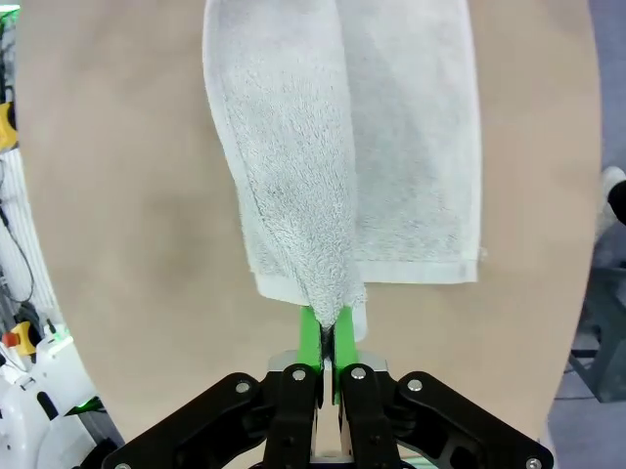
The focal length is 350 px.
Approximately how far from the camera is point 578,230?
0.211 metres

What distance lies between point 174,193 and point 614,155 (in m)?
1.286

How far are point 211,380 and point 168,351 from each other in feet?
0.188

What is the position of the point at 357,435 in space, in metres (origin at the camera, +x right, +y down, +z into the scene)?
(0.011, 0.049, 0.081)

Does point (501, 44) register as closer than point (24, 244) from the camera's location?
Yes

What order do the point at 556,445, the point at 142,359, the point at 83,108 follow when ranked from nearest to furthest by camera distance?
the point at 83,108 < the point at 142,359 < the point at 556,445

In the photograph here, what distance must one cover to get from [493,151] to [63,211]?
1.409 feet

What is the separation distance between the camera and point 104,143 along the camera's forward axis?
0.290 meters

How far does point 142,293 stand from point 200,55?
0.238m

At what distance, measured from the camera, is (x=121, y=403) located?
431mm

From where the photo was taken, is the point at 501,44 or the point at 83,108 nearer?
the point at 501,44

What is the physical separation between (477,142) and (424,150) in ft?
0.121

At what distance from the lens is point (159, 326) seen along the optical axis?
1.132ft

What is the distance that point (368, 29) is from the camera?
8.08 inches

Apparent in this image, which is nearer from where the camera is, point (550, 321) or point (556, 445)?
point (550, 321)

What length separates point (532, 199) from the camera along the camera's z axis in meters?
0.214

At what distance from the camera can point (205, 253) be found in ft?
0.972

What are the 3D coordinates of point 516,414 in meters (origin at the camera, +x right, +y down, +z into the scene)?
(0.195, 0.167, 0.275)

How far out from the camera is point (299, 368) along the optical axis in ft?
0.356

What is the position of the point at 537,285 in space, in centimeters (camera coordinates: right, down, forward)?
(17.0, 3.3, 23.2)

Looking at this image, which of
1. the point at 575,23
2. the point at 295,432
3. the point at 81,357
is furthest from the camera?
the point at 81,357

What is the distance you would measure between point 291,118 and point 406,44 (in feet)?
0.416

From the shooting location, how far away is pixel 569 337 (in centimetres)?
23.8
